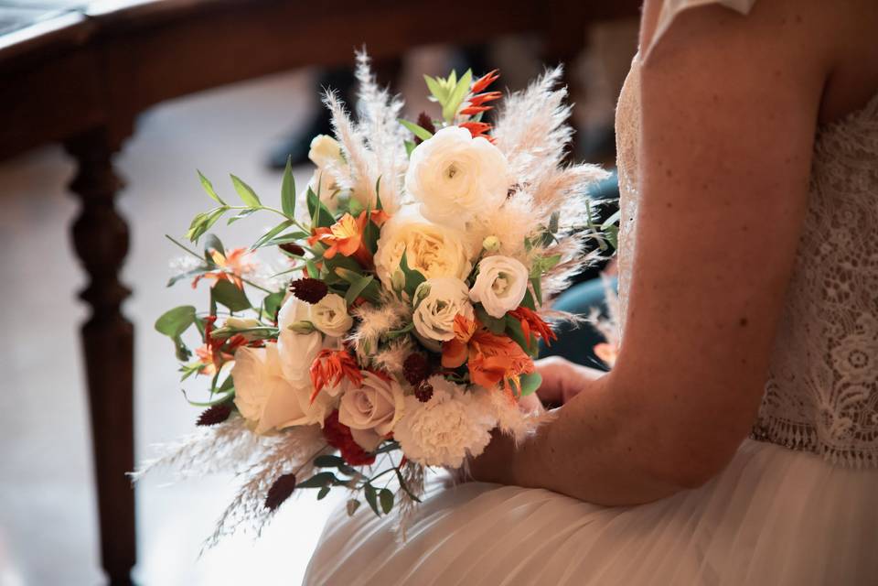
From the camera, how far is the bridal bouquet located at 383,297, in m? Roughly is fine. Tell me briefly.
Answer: The camera is separated from the bridal bouquet located at 383,297 by 1.04 m.
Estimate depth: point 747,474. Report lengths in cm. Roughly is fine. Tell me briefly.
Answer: Relative to the camera, point 747,474 sits at a depth of 107 cm.
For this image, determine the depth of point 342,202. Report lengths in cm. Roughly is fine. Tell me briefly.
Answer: The range from the camera to point 342,202 is 108 cm.
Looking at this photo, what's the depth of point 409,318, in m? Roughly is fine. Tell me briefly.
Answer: From the lens, point 409,318 is about 1.04 m away.
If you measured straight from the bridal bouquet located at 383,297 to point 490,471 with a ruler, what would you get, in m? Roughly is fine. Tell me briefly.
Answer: The bridal bouquet located at 383,297 and point 490,471 are 0.18 m apart.
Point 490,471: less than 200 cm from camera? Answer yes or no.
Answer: yes
